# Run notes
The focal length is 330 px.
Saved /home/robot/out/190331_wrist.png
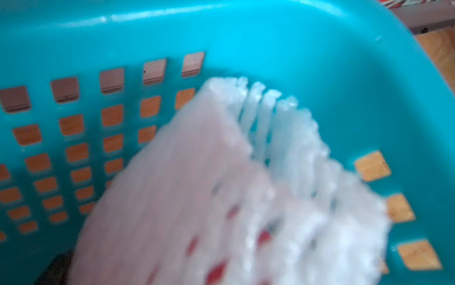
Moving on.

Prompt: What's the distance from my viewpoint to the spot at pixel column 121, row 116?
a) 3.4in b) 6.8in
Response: a)

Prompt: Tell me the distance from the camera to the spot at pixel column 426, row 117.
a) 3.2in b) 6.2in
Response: a)

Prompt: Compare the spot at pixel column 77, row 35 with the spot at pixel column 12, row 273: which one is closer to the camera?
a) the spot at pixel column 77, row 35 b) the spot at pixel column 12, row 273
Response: a)

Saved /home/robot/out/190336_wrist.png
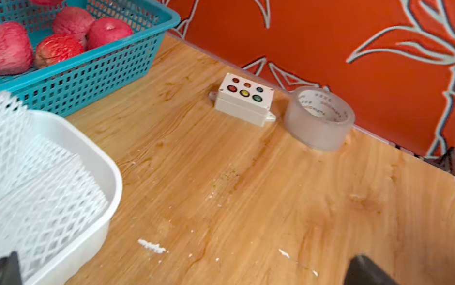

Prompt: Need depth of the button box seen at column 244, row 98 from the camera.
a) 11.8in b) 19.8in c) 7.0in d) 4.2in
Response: b)

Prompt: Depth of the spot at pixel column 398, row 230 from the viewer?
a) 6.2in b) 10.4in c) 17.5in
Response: c)

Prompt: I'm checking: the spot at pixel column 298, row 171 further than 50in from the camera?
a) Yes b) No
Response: b)

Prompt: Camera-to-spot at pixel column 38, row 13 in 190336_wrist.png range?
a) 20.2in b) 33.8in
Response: a)

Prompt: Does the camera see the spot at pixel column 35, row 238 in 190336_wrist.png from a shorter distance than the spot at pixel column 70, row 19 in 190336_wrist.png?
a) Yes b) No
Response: a)

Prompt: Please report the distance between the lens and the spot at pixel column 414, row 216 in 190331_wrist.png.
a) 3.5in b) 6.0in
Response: a)

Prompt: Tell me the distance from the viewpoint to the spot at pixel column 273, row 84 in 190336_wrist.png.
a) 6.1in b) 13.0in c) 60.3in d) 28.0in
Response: d)

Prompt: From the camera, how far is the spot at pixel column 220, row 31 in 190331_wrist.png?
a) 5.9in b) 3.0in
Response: b)

